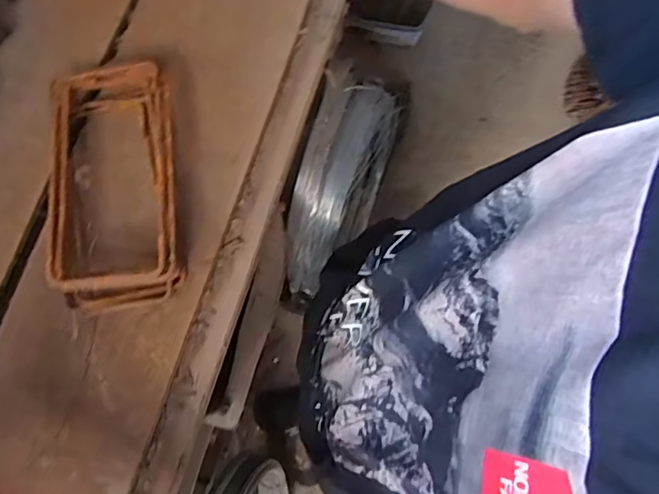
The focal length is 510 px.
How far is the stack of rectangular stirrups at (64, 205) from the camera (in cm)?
45.2
